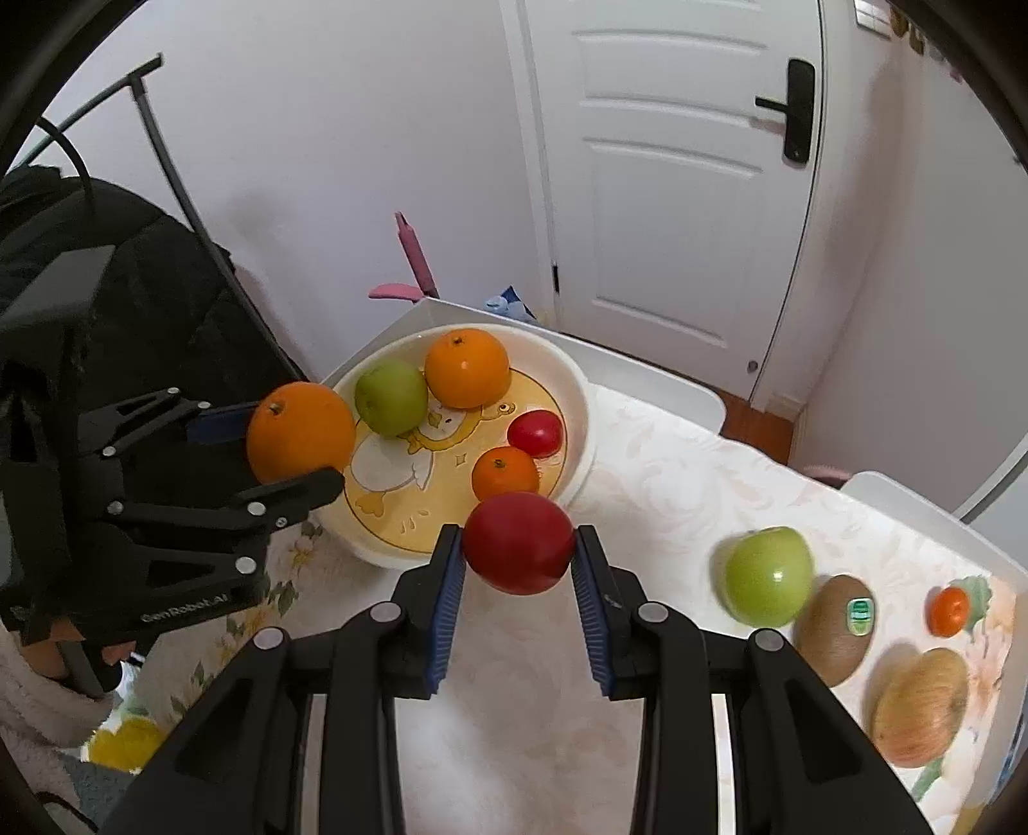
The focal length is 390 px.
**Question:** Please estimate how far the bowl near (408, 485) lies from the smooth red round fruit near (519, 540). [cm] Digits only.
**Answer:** 16.3

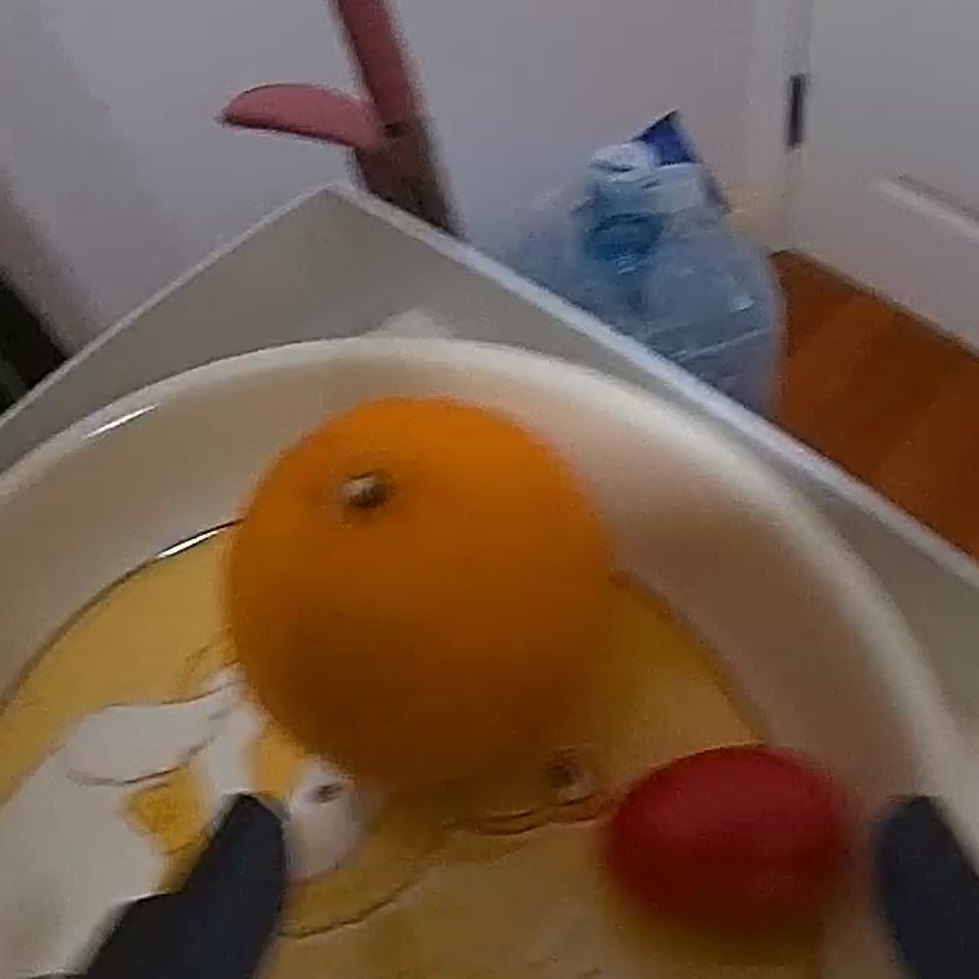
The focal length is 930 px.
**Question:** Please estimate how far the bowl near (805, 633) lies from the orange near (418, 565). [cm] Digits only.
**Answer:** 6.0

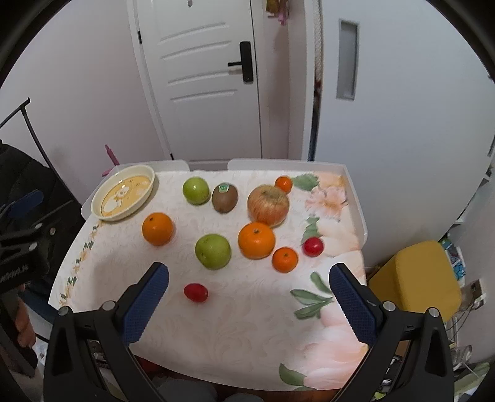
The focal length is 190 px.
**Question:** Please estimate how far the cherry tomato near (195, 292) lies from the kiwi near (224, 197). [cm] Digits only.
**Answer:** 17.8

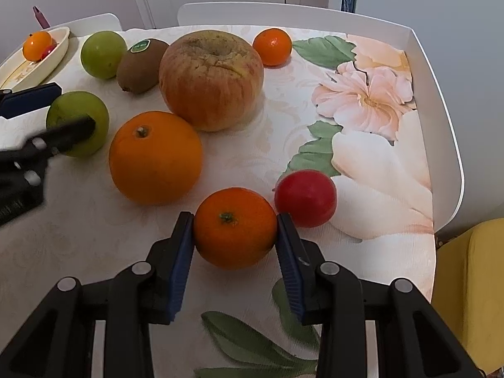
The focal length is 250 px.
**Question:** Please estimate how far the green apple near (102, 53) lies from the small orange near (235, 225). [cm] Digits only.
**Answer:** 22.4

